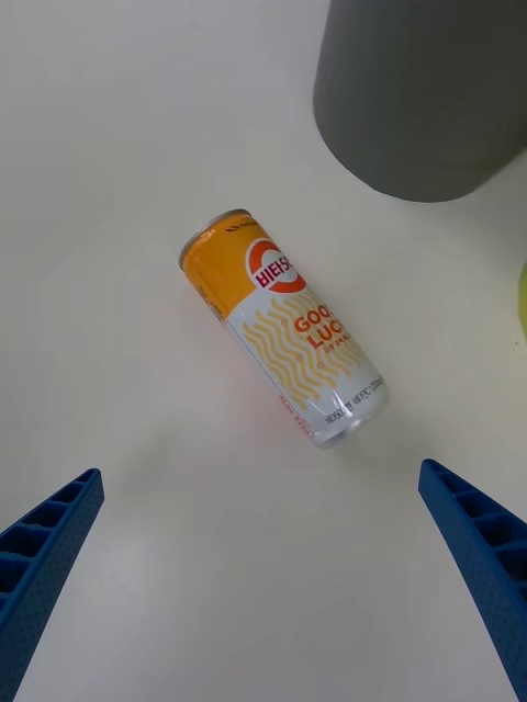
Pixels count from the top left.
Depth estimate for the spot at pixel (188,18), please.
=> 33.1 centimetres
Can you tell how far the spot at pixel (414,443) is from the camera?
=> 26.8 centimetres
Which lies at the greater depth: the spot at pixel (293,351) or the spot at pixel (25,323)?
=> the spot at pixel (25,323)
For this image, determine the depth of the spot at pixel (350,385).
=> 21.4 centimetres
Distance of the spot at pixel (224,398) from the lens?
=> 25.8 centimetres
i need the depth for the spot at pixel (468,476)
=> 26.7 centimetres
